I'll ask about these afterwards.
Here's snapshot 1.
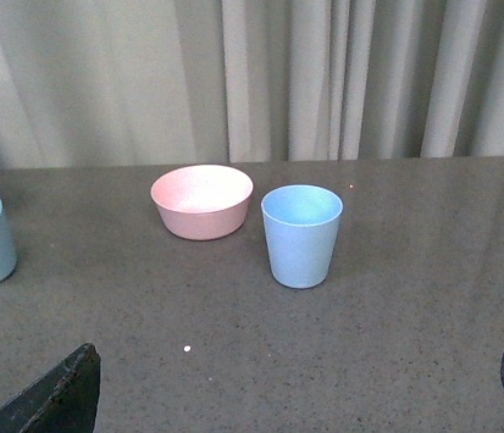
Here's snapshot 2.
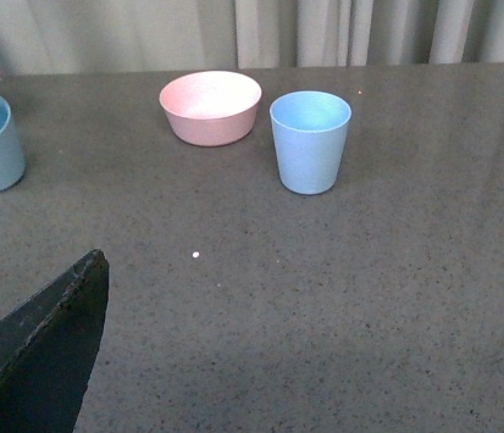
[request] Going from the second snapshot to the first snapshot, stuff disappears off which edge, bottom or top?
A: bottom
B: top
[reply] A
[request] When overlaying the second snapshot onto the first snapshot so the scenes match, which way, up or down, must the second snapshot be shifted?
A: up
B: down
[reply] B
